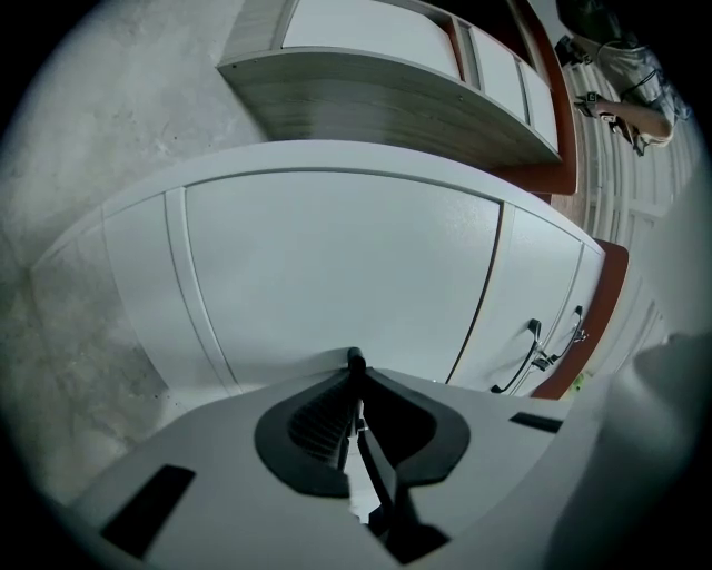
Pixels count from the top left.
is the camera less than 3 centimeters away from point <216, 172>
no

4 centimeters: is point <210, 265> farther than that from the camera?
yes

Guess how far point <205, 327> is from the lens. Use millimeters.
Depth: 79 millimeters.

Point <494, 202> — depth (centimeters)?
Looks like 7.5 centimeters.

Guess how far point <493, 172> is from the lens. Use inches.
It's about 16.2 inches away.

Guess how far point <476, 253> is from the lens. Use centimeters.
8.5 centimeters from the camera.

